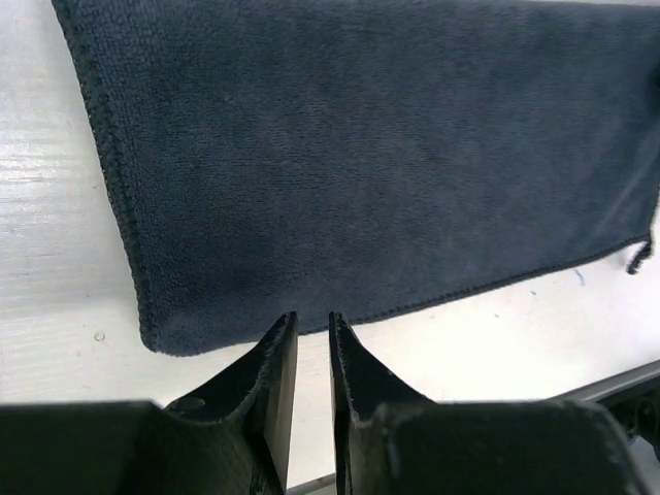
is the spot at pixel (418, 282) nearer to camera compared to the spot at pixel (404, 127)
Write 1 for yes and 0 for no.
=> 0
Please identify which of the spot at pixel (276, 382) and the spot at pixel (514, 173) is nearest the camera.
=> the spot at pixel (276, 382)
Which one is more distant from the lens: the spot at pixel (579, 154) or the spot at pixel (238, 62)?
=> the spot at pixel (579, 154)
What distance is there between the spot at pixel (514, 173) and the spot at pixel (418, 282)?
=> 72 mm
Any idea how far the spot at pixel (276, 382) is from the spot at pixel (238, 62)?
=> 99 mm
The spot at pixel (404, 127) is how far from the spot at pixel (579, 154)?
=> 111 mm
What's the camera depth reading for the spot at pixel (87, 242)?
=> 142 mm
